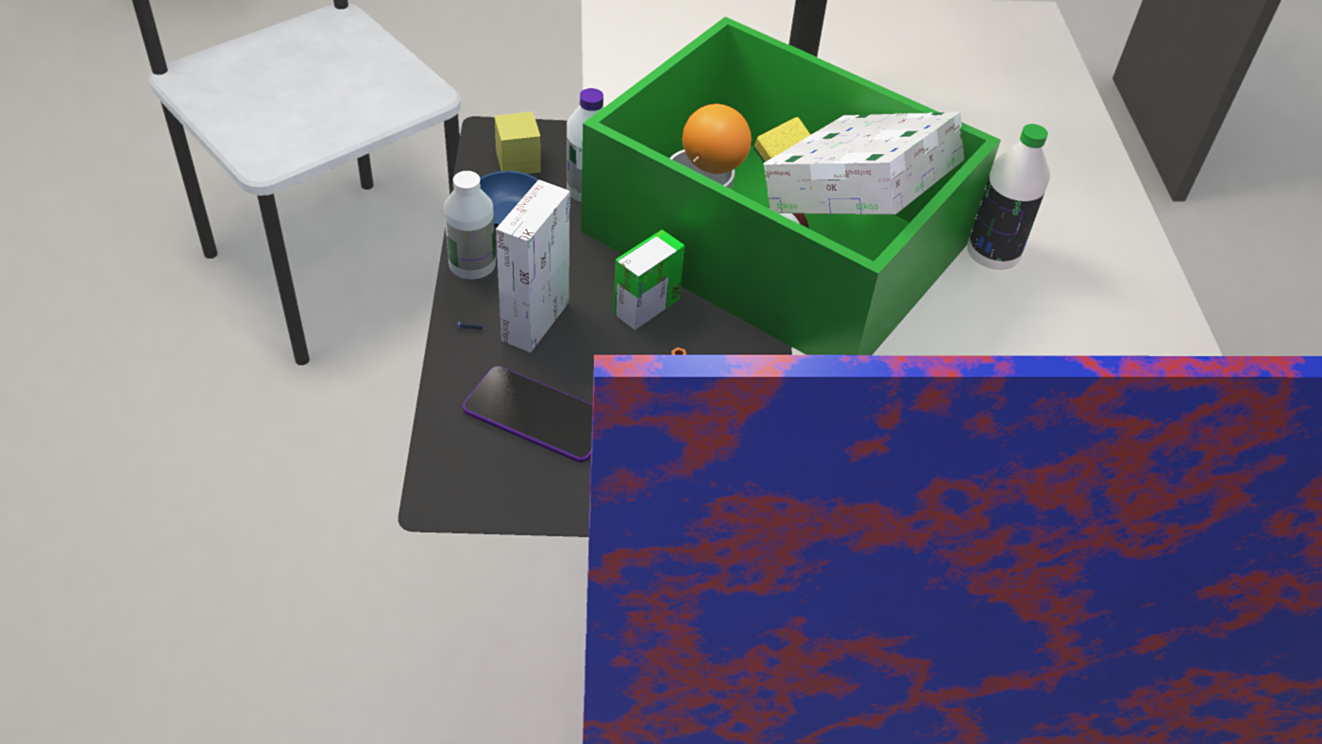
Input: How far off is the box at (648, 279) from whoever took this picture? Tell me briefly.
Output: 1.46 m or so.
Input: How far off is the bottle at (1010, 202) from whoever took this picture? Tell me briefly.
Output: 1.54 m or so.
Input: How far off is point (439, 243) from whoever took this picture? Tell me briefly.
Output: 2.74 m or so.
Input: How far off is point (40, 177) from whoever took this picture? Tell me briefly.
Output: 2.81 m or so.
Input: How far off is point (1049, 500) from whoever took this picture? Tell me briefly.
Output: 0.98 m or so.
Input: How far off is point (873, 313) from whoever took this picture? Tell me briefly.
Output: 1.41 m or so.
Input: What depth would a depth sensor at the camera report for point (779, 329)? Tell me briefly.
Output: Maybe 1.49 m.
Input: Compute the depth of point (849, 7) in camera coordinates. Tell me briefly.
Output: It's about 2.01 m away.
